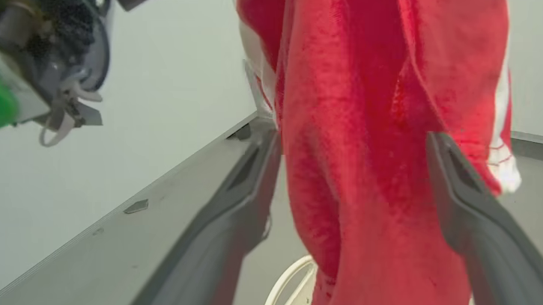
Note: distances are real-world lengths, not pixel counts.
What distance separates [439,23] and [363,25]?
0.080 feet

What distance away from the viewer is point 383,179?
124mm

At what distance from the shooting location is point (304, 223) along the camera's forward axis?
5.11 inches

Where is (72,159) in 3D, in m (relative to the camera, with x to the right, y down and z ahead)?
(-0.371, 0.010, 0.772)

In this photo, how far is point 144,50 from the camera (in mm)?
805

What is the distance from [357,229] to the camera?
116 millimetres

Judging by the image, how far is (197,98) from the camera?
3.056 ft

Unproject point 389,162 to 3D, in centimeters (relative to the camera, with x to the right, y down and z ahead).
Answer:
(4.0, 0.4, 12.3)

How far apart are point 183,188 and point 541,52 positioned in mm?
887

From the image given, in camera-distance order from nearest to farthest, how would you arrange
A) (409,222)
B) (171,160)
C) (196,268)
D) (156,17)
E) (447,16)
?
(196,268)
(447,16)
(409,222)
(156,17)
(171,160)

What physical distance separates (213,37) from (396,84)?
0.856 meters

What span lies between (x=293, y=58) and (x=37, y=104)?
7.7 centimetres

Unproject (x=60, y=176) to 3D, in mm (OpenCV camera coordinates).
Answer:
(-389, 42, 767)

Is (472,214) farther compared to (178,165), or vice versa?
(178,165)

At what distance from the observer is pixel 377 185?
12.4 cm

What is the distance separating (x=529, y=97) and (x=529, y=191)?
19.8 centimetres

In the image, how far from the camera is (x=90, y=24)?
0.113 meters

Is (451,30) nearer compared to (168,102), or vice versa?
(451,30)

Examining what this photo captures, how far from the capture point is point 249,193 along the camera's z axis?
0.089 m

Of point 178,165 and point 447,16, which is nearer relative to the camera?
point 447,16

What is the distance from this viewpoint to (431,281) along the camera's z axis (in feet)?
0.456

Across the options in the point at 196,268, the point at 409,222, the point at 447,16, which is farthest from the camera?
the point at 409,222
